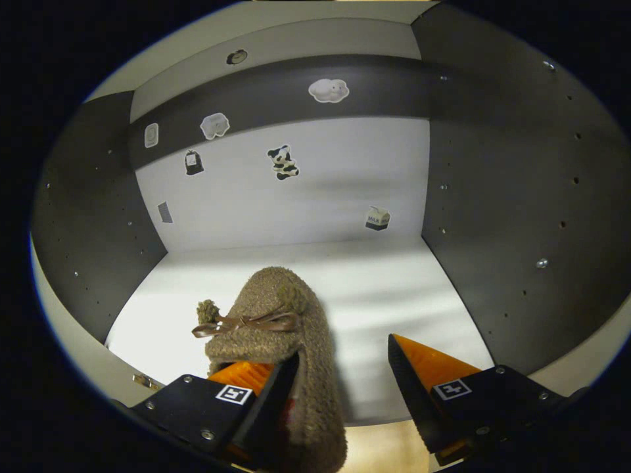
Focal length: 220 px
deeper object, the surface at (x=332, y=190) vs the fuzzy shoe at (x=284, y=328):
surface at (x=332, y=190)
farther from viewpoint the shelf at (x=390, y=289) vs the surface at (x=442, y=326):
shelf at (x=390, y=289)
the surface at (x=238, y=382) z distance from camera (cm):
7.7
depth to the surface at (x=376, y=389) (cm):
12.7
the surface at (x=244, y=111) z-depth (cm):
23.1
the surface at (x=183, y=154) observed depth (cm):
26.5
